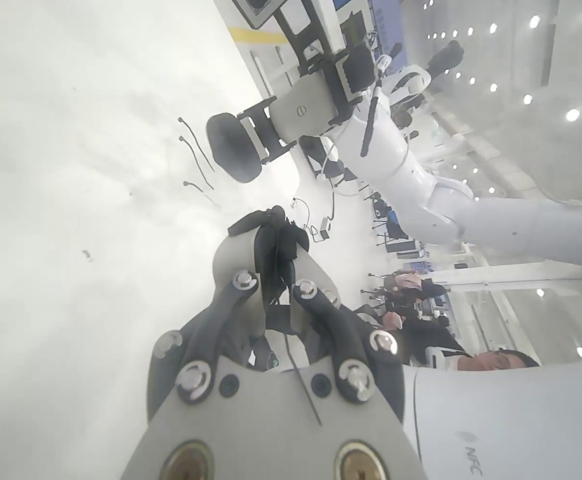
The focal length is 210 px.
The camera sees the spot at x=285, y=141 at a depth of 7.9in.
In camera coordinates, the spot at x=62, y=110 has a depth of 7.5in.
From the camera, the spot at x=466, y=119 is more distant than the spot at x=372, y=164 by 182.0in.
Measured from the camera, the spot at x=209, y=354 is 2.5in away.
The range from the camera to the spot at x=476, y=98 is 181.9in.
